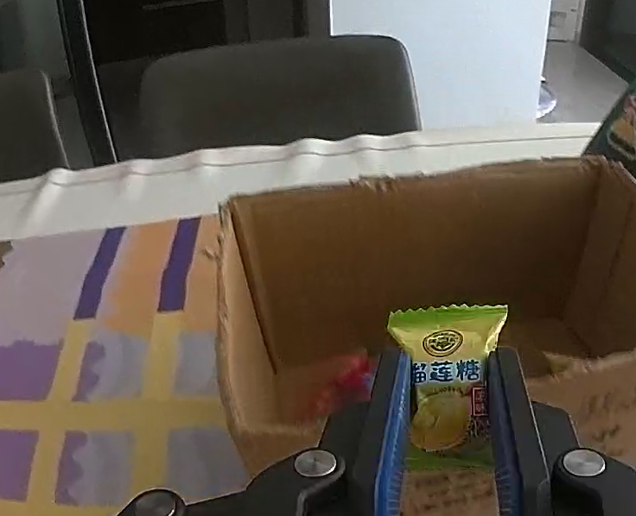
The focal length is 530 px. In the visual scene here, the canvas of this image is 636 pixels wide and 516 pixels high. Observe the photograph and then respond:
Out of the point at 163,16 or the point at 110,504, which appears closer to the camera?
the point at 110,504

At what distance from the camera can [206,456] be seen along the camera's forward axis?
331 millimetres

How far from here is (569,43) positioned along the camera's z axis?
311.1 cm

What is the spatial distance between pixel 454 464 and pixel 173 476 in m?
0.257

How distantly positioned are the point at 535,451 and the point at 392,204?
0.720ft

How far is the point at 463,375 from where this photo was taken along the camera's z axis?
4.69 inches

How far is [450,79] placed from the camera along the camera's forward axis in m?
1.365

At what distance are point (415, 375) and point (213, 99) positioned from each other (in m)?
0.604

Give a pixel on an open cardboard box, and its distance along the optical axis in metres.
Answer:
(298, 263), 0.310 metres

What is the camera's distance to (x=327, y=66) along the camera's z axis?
651mm

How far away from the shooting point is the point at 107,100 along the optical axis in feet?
8.751

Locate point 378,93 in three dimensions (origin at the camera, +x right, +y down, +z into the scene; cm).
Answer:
(7.2, -21.1, 65.6)

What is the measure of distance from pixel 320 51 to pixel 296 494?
64.6 centimetres

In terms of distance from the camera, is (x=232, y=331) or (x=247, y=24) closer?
(x=232, y=331)

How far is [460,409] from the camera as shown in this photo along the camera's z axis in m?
0.117

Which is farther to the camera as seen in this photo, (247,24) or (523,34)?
(247,24)

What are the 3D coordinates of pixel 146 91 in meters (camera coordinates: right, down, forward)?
(-0.234, -0.210, 0.650)

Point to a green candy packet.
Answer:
(444,385)

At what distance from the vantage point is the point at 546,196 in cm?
29.6
